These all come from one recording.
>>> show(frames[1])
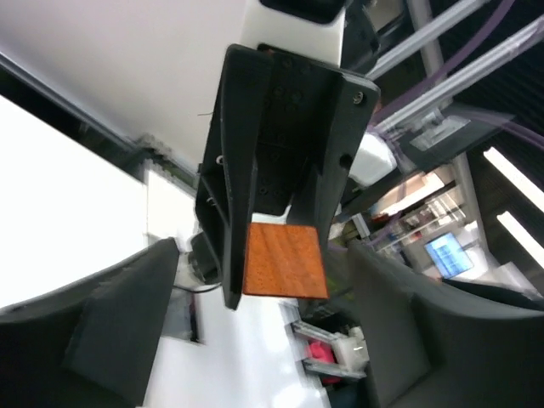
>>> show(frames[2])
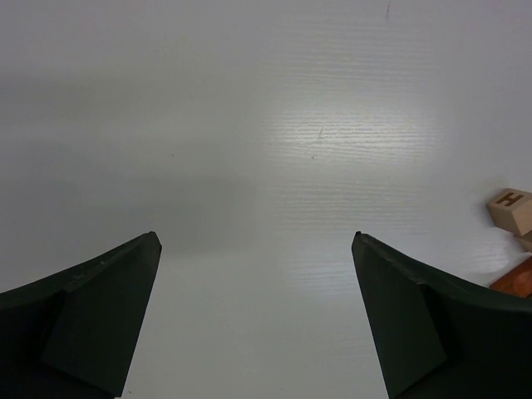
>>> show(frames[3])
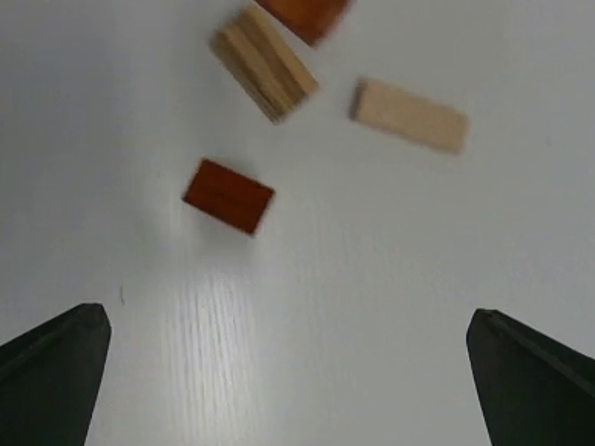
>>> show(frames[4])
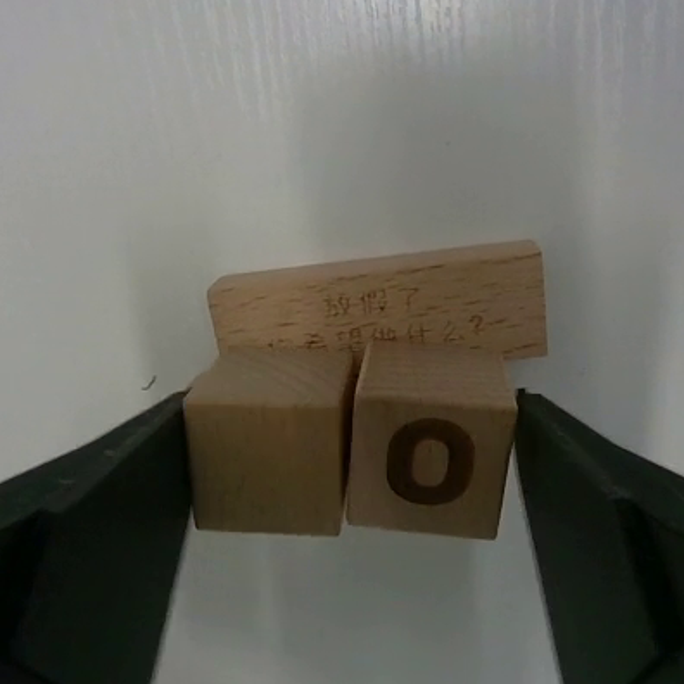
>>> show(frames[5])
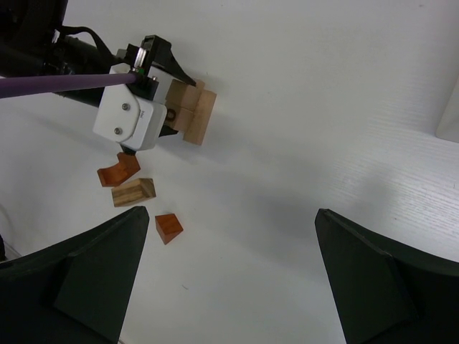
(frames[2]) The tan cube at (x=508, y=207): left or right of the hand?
I'd say right.
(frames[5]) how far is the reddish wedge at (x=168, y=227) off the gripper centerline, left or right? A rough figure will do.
0.09m left.
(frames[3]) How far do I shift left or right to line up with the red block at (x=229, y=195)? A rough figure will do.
Looks like 0.03m left.
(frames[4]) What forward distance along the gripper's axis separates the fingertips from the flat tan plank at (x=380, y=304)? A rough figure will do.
That'd be 0.02m.
